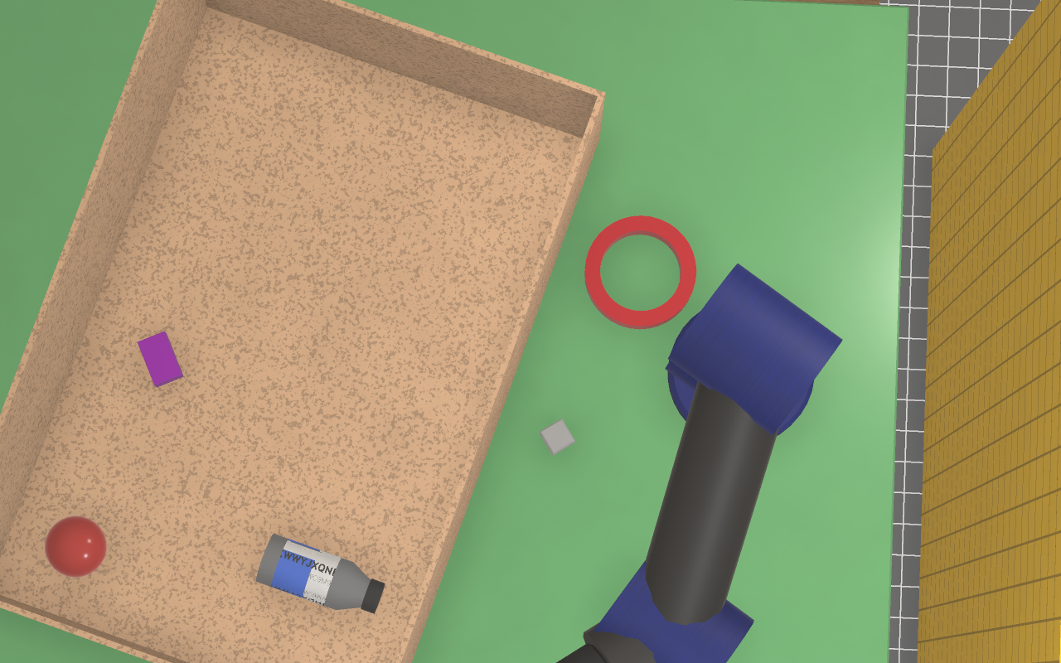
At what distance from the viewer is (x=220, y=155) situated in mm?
2885

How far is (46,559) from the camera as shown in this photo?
2.838 meters

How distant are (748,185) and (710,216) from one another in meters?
0.047

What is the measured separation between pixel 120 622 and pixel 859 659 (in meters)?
0.688

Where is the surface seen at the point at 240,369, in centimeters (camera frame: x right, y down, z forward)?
(-27.2, 3.5, 286.0)

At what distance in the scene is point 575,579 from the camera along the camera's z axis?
2.839m

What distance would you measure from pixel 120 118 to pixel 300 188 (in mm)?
255

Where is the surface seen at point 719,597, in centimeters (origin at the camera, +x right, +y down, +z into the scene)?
(16.9, 23.8, 272.1)

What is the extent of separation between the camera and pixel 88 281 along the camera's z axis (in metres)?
2.791

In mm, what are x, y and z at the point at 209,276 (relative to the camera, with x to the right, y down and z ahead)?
(-303, -52, 2871)

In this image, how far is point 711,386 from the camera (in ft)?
8.587

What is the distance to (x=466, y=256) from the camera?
9.428 ft

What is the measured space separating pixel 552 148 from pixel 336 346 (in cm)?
27.7

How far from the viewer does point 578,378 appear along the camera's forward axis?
9.391 feet

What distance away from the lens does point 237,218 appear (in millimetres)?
2878

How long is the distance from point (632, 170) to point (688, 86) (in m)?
0.097

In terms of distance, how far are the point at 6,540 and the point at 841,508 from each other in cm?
78.1

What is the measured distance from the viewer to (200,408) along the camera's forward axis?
285.5cm
